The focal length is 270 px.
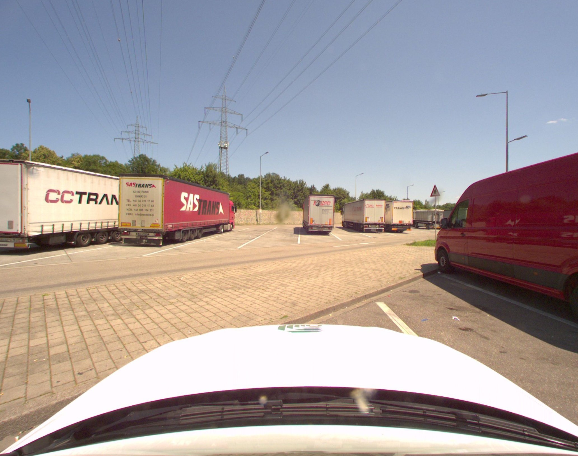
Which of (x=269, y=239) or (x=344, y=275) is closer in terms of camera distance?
(x=344, y=275)

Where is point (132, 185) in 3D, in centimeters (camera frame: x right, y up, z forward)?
(-864, 235, 1523)

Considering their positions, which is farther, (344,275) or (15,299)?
(344,275)

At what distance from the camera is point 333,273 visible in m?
7.32

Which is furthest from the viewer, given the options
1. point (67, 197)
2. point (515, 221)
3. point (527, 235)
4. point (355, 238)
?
point (355, 238)

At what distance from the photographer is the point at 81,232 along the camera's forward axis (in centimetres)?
1475

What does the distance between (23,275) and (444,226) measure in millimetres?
12272

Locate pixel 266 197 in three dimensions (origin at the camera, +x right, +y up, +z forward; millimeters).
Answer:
(-4358, 5962, 53321)

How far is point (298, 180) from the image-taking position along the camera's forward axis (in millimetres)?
61871

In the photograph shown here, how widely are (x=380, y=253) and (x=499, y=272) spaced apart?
20.9 ft

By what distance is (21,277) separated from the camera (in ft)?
25.4

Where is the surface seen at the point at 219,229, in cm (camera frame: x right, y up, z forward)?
(-655, -13, 2606)

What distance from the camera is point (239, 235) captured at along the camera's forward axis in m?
24.5

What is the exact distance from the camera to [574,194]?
12.6 ft

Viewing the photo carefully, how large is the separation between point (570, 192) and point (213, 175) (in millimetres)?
45749

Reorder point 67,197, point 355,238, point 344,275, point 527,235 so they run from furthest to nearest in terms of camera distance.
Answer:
point 355,238 → point 67,197 → point 344,275 → point 527,235

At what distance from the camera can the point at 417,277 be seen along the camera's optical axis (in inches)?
282

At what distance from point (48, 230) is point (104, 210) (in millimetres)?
3681

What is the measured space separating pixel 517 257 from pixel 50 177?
17.3 meters

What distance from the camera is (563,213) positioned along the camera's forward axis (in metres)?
3.99

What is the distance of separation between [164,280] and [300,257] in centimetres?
505

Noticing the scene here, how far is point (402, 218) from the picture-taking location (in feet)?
106

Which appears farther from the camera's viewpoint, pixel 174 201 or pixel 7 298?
pixel 174 201
